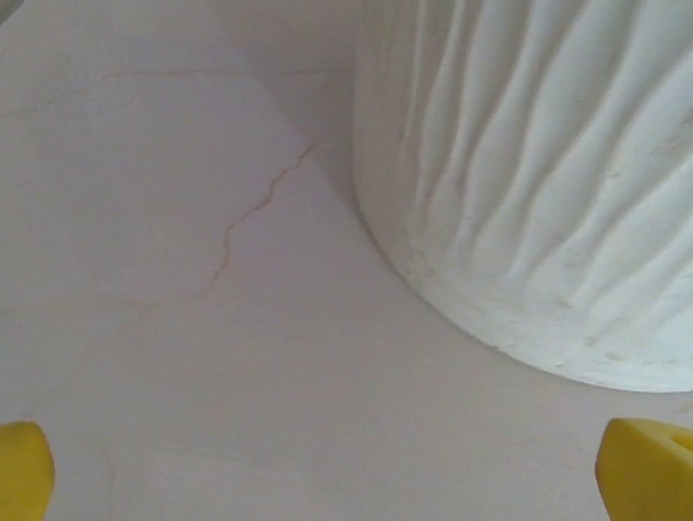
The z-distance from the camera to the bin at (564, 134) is 127 mm.
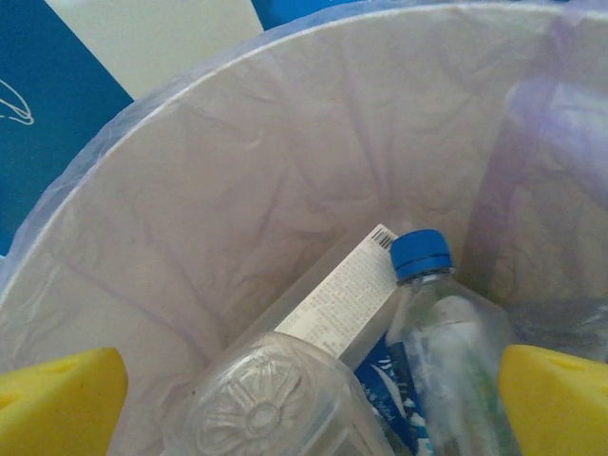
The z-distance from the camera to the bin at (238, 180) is 215 mm.
